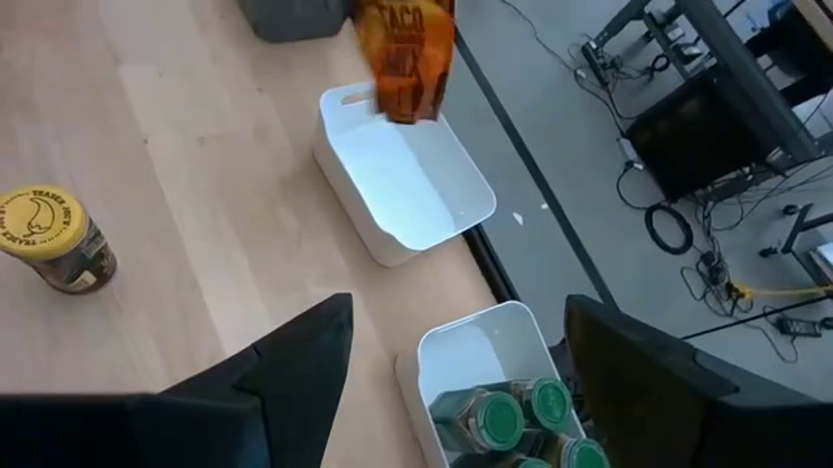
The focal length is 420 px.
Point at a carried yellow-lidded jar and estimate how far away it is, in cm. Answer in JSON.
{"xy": [50, 234], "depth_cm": 26.6}
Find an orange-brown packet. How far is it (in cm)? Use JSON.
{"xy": [404, 26], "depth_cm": 29.5}
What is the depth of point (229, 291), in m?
0.40
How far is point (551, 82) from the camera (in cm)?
222.3
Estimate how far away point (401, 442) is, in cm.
40.6
